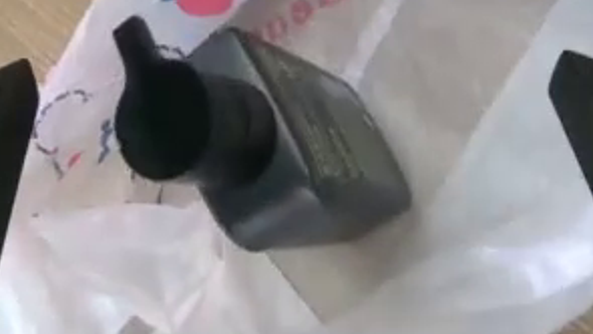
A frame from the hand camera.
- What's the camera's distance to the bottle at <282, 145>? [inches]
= 7.2
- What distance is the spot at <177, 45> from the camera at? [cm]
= 27.2
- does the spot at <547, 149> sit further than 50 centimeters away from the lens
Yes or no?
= no
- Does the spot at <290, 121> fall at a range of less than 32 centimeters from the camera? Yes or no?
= yes
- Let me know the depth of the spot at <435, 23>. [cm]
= 26.7
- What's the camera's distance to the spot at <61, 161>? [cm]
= 26.9
